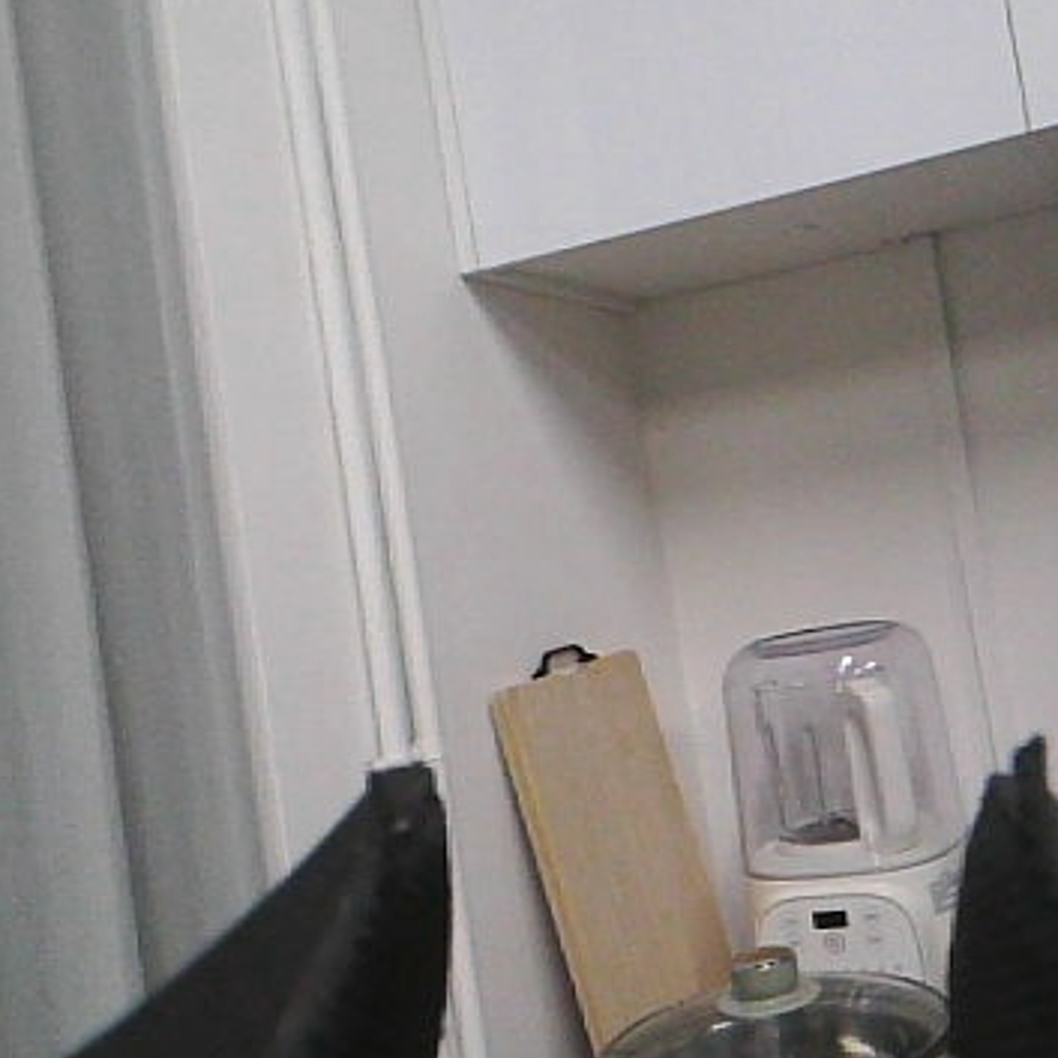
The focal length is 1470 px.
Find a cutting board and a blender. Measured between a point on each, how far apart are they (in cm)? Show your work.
Cutting board: pixel (621, 843), depth ~ 124.6 cm
Blender: pixel (843, 798), depth ~ 128.0 cm
Gap across the image ~ 19.3 cm
Depth gap = 128.0 - 124.6 = 3.4 cm
Straight-line distance = sqrt(gap across the image**2 + depth gap**2) = sqrt(19.3**2 + 3.4**2) = 19.6 cm
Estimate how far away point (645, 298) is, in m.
1.50
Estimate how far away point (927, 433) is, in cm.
144.7
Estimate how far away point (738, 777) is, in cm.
134.0
